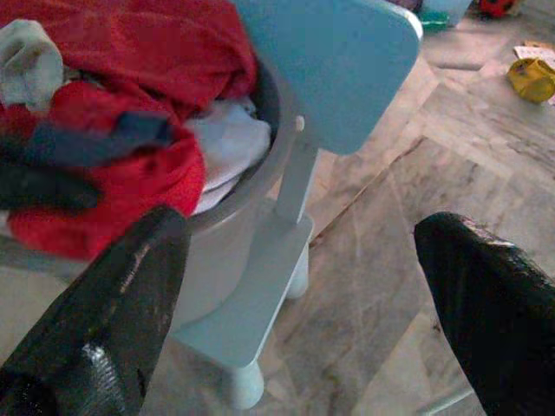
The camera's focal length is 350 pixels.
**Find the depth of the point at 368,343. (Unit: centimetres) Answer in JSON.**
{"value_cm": 78.3}

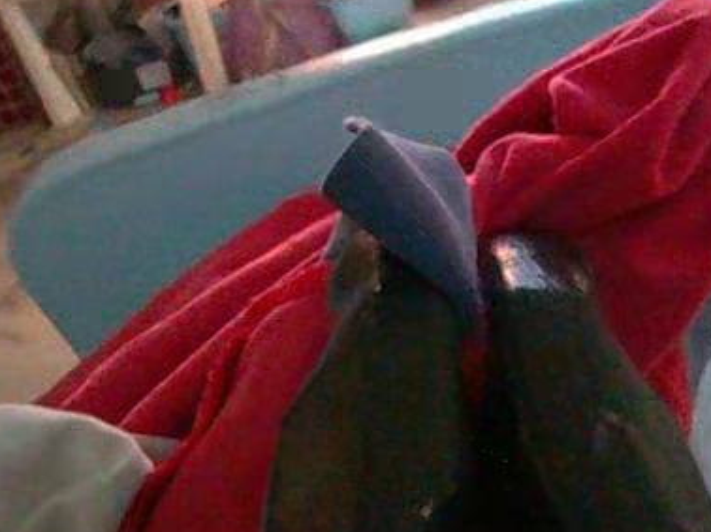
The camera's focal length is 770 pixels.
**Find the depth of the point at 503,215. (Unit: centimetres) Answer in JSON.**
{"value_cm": 9.3}

